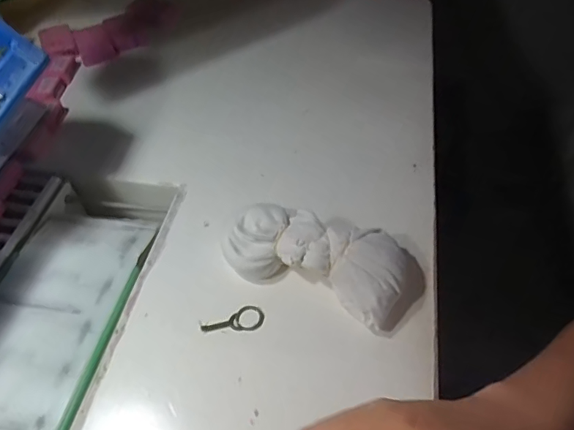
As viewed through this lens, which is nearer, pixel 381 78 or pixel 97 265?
pixel 97 265

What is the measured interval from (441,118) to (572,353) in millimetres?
1155

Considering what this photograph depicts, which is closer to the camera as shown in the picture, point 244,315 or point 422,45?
point 244,315

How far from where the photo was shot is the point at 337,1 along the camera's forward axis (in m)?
0.692

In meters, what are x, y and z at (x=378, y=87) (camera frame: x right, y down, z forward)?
(0.118, -0.165, 0.621)

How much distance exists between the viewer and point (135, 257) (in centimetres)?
44.2

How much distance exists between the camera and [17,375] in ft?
1.229

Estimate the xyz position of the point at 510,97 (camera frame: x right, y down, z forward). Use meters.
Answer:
(0.613, -0.322, 1.323)

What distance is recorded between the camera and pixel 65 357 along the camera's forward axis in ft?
1.248

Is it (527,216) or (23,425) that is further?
(527,216)

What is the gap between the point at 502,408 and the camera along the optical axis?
0.847 feet

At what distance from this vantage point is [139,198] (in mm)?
521

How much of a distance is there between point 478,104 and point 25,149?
1.177 meters

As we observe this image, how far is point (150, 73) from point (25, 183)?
0.697 ft

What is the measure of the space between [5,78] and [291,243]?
0.868 feet

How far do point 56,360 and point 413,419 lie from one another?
0.928 ft

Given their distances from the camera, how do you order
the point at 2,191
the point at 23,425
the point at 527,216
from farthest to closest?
the point at 527,216 → the point at 2,191 → the point at 23,425

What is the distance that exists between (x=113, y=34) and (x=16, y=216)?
1.058ft

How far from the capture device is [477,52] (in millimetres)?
1216

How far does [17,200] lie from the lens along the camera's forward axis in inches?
19.76

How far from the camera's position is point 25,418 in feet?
1.157

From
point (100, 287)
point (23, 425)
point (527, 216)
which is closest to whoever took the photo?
point (23, 425)

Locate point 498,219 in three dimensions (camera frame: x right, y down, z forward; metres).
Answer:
(0.488, 0.009, 1.114)
